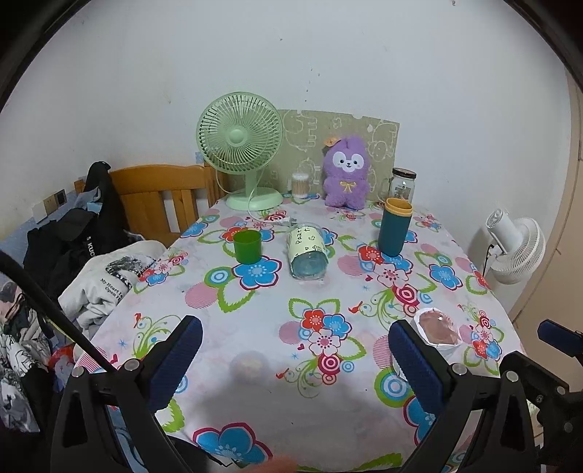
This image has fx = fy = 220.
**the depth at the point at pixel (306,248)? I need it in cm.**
I'd estimate 33.9 centimetres.

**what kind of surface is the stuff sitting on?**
table with a floral cover

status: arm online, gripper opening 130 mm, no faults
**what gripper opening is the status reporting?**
The reported gripper opening is 130 mm.

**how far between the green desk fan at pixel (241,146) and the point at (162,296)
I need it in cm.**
It comes to 37.4 centimetres.

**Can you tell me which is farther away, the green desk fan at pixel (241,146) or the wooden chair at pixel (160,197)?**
The wooden chair, I'd say.

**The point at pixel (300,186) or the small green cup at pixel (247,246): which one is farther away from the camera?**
The farther one is the point at pixel (300,186).

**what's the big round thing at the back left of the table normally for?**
blowing air to cool people

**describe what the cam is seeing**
Black gripper fingers reach over a flower-patterned table holding a green fan, a purple plush toy and several cups and containers, with a wooden bench and a pile of clothes to the left.

